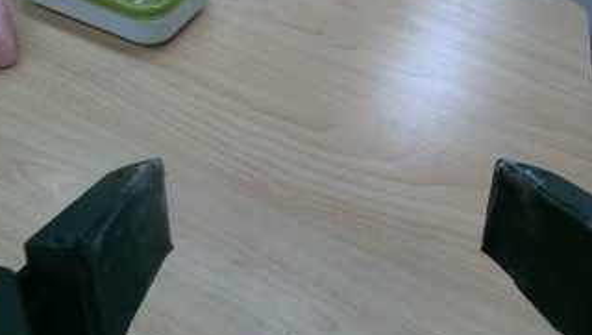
The spot at pixel (269, 80) lies at roughly 30.2 cm from the camera.
In this image, the depth of the spot at pixel (361, 311) is roughly 20.9 cm.
From the lens, the spot at pixel (374, 104) is about 30.2 cm away.
